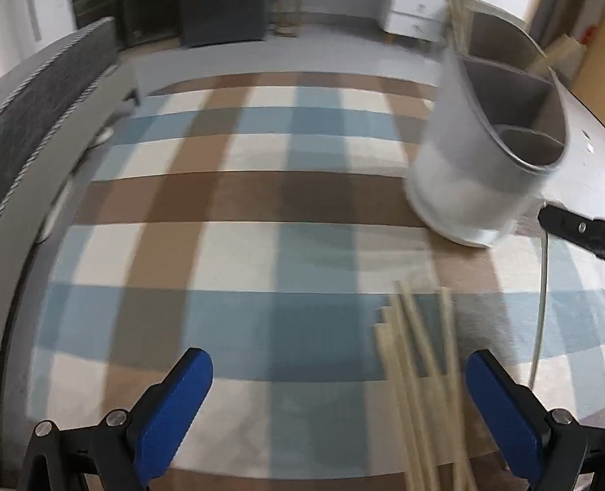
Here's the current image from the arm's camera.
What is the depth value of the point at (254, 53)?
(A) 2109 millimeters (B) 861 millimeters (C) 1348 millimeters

C

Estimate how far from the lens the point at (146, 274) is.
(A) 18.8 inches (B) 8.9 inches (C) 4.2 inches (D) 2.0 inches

B

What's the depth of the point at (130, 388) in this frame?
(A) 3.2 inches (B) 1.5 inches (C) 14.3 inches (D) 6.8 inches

D

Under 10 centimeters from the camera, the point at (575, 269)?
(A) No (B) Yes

A

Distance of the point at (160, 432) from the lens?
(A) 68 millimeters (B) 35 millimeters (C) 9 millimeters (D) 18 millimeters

A

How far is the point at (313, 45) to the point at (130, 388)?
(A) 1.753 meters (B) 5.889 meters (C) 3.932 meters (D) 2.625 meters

A

